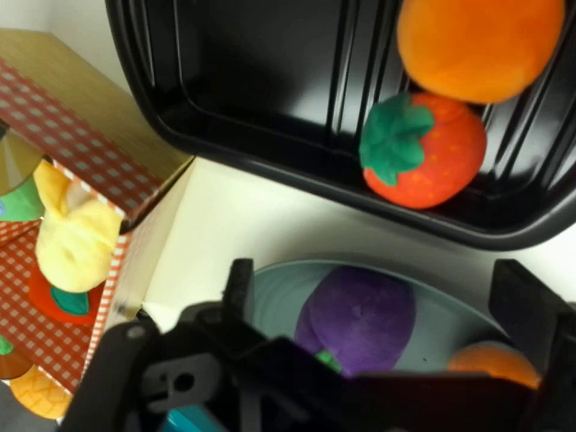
The z-distance from the camera to the surface at [200, 58] is 26.1 centimetres.
The distance from the camera to the surface at [314, 171] is 24.1 centimetres.
Going straight from the surface at [276, 87] to the surface at [200, 58] covers 5.2 centimetres.
Of the surface at [386, 249] and the surface at [381, 95], the camera is closer to the surface at [381, 95].
Of the pair the surface at [182, 324] and the surface at [159, 82], the one farther out is the surface at [159, 82].
The camera sees the surface at [276, 87] at a depth of 24.8 centimetres.
From the surface at [159, 82] to the surface at [182, 324] it is 18.6 centimetres.
